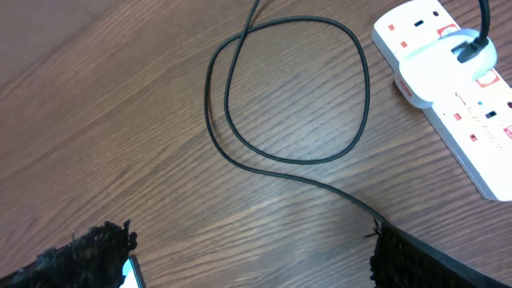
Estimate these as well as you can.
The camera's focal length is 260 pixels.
The sideways correction needed to align the end effector with the white socket strip seen at (448, 95) is 163 mm to the right.
Measured along the approach axis, the fingertips are short of the white socket strip seen at (448, 95) by 142 mm.
As shown by the wrist cam, the gripper reaches the white socket strip seen at (448, 95) in aim by moving up.
